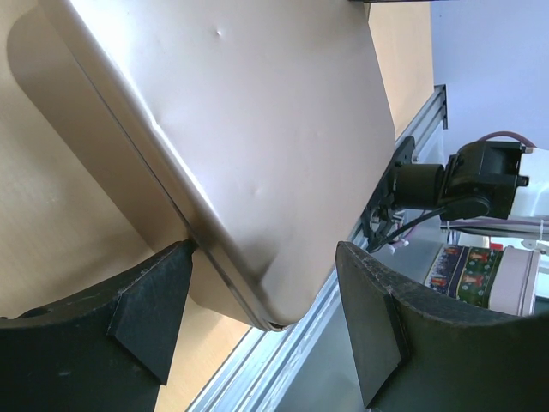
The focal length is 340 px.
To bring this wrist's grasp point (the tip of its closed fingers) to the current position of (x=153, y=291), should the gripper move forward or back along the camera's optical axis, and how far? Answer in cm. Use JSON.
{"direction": "back", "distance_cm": 4.5}

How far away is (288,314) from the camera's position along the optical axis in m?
0.164

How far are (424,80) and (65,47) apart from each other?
1.936ft

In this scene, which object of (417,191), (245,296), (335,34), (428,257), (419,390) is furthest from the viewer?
(428,257)

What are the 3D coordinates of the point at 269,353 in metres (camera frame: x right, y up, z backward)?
(-0.006, -0.120, -0.283)

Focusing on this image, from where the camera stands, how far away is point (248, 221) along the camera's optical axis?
0.141 metres

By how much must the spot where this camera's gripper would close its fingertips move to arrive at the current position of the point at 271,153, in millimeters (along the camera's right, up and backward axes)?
(3, 43, -4)

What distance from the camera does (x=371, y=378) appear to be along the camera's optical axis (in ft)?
0.331

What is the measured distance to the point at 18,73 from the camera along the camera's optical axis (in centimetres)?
12.6

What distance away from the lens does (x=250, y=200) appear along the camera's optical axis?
0.143 m

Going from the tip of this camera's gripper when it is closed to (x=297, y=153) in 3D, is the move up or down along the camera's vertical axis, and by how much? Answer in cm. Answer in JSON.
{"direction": "up", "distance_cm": 4.5}

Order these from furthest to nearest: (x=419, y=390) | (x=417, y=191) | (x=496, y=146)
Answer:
1. (x=417, y=191)
2. (x=496, y=146)
3. (x=419, y=390)

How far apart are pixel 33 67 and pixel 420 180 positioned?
0.411 metres

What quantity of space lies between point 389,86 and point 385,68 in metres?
0.026

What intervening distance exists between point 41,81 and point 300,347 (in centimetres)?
28.8

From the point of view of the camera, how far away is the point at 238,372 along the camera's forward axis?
25.4 centimetres

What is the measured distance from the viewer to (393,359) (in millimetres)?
81

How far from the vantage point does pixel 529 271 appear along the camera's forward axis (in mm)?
654

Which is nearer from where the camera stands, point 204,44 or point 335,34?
point 204,44

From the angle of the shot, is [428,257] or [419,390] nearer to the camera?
[419,390]

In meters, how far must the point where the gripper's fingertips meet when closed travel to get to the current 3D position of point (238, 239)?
0.017

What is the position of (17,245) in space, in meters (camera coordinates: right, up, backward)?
(-0.104, -0.014, -0.133)

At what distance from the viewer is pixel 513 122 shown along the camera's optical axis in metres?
0.618

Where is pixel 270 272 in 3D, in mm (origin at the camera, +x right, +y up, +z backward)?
(-3, -28, -153)

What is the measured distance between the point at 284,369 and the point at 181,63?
0.893ft

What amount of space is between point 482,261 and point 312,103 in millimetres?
710

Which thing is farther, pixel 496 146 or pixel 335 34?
pixel 496 146
